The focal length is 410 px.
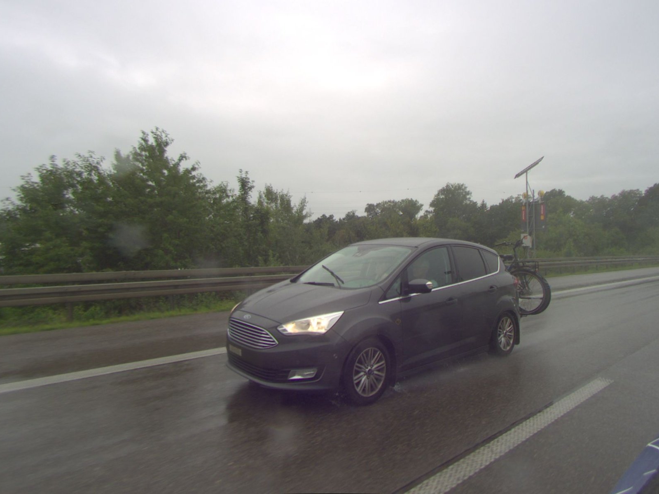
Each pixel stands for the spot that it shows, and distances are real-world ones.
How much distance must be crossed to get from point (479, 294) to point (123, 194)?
14118 millimetres

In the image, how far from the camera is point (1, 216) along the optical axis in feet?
49.1

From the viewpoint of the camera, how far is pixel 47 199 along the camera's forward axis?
45.7ft

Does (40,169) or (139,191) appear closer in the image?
(139,191)

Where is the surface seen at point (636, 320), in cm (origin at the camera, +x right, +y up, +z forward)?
(609, -141, 808)

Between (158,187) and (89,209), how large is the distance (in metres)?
2.34

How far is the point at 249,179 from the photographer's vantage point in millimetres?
20557

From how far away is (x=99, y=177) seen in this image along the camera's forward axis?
47.5ft

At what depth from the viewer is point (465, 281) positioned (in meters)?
4.94

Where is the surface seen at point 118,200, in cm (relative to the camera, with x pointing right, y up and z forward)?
(-765, 161, 1489)

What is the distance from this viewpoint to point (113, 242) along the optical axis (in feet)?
53.9

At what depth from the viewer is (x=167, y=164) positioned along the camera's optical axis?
50.3 feet

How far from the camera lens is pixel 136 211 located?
550 inches

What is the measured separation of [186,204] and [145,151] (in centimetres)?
292

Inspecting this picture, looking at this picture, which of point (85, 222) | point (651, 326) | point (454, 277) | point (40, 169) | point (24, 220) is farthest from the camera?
point (40, 169)

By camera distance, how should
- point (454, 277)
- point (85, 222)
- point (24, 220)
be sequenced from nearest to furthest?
point (454, 277)
point (85, 222)
point (24, 220)

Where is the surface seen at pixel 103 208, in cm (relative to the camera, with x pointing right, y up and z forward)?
(-733, 122, 1338)

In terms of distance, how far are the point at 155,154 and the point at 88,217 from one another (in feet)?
10.7

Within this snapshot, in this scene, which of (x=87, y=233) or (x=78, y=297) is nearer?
(x=78, y=297)

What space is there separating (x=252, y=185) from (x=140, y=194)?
21.2ft

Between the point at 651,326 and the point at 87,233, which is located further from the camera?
the point at 87,233

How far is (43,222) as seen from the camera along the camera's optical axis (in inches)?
474

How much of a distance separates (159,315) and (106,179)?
8435 mm
